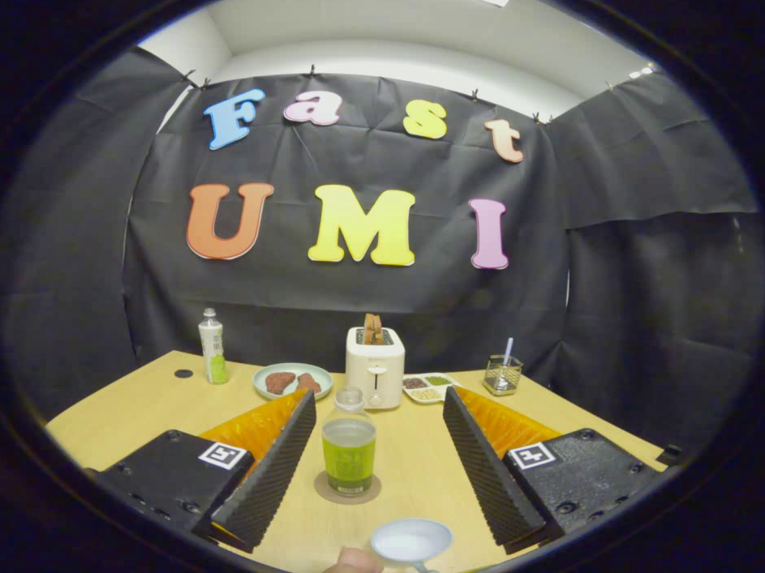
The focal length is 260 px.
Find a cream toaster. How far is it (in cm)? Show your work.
Location: (375, 351)
Opposite edges: (345, 361), (404, 361)
Apparent size = 404 − 345 = 59 px
Real size ≈ 12.2 cm
Depth = focal length × real size / apparent size = 260 × 12.2 / 59 = 53.8 cm
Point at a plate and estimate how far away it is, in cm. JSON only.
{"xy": [289, 367], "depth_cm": 67.5}
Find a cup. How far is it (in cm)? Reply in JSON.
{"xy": [501, 379], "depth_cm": 60.1}
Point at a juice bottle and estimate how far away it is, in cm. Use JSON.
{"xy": [350, 432], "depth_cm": 22.9}
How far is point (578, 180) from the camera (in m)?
0.816
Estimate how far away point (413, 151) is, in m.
0.838
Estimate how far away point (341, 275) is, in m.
0.802
